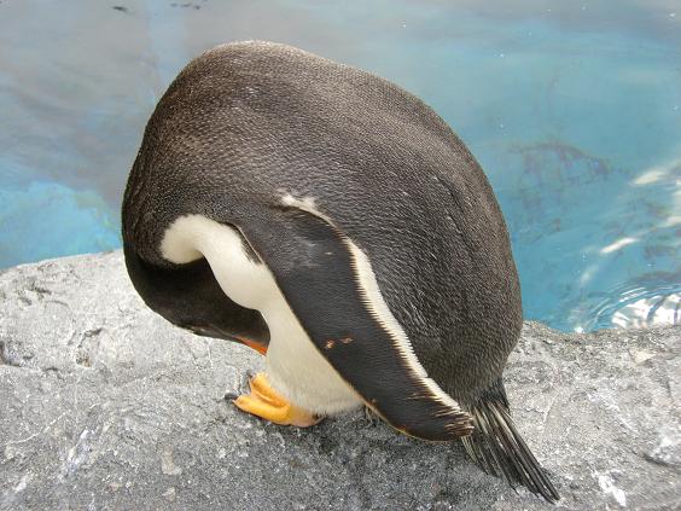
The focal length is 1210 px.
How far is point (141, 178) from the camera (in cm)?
109.9
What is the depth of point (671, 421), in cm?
116.9
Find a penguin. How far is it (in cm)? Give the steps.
Location: (332, 248)
Endpoints: (169, 88), (557, 494)
Size in pixels = sqrt((557 - 169)^2 + (494 - 88)^2) = 562 px
Real size: about 47.0 cm
Depth = focal length * real size / size in pixels = 1210 * 47.0 / 562 = 101.2 cm
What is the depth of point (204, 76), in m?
1.075
